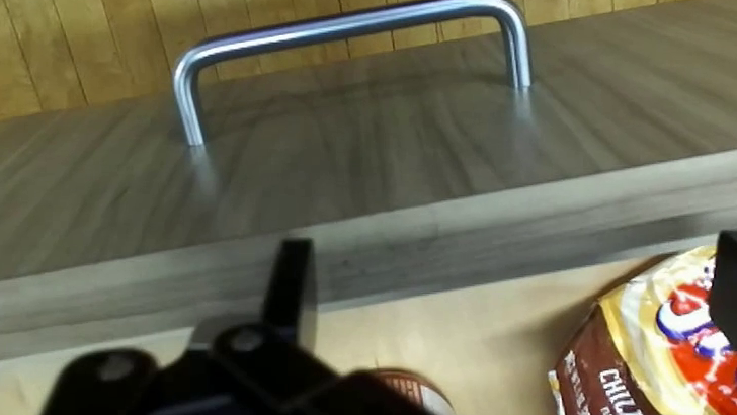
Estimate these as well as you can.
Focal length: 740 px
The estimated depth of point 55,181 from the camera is 0.217 m.
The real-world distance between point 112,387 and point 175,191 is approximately 0.099 m.
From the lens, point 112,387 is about 0.100 m away.
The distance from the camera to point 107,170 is 0.219 m.
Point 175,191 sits 0.194 m from the camera.
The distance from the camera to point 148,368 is 0.104 m.
